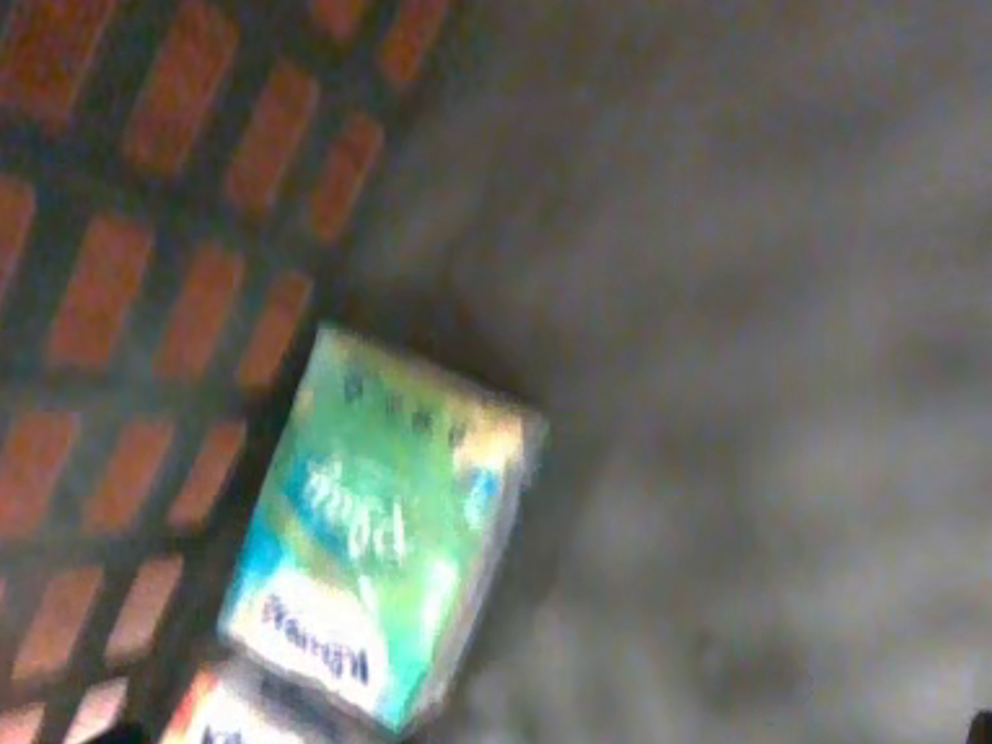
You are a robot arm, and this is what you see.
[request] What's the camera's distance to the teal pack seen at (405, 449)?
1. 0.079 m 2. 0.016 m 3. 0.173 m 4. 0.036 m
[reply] 3.
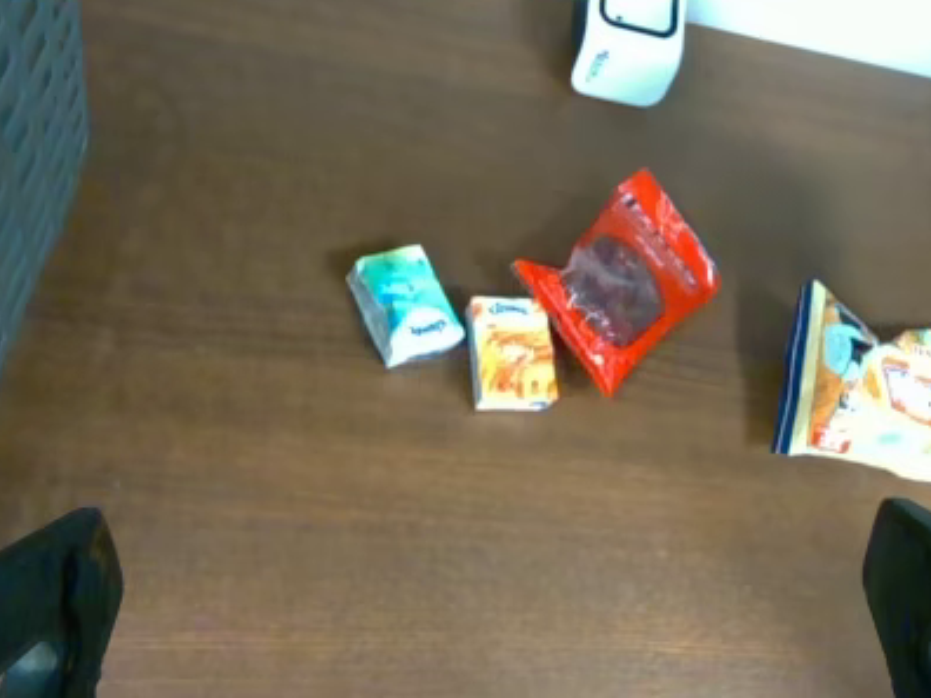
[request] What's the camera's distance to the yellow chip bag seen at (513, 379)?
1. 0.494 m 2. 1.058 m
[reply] 1.
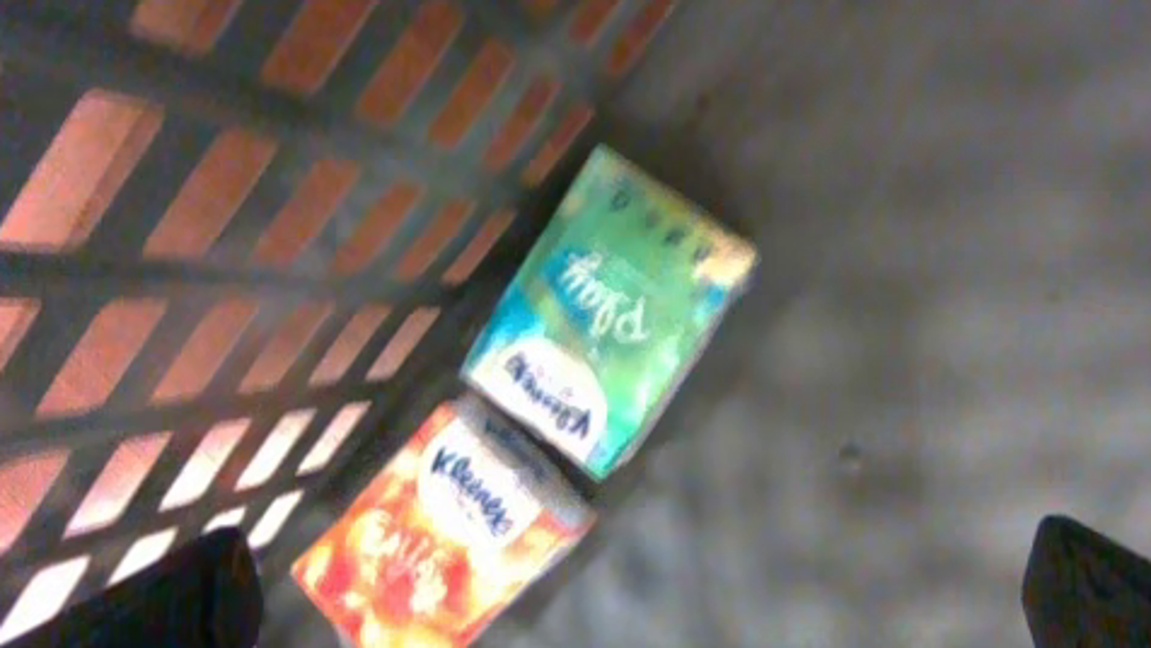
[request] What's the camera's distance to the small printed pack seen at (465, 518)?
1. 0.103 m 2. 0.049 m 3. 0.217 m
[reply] 3.
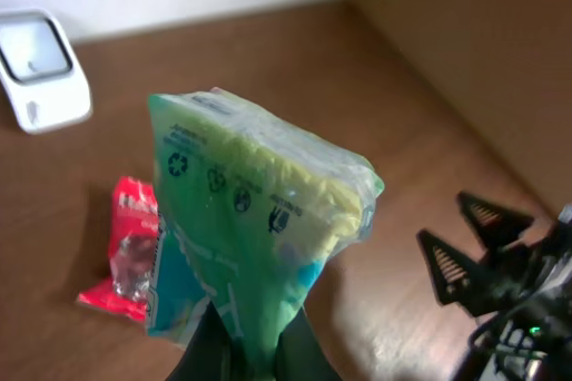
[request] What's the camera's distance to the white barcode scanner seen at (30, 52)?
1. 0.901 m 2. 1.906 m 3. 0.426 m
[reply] 3.
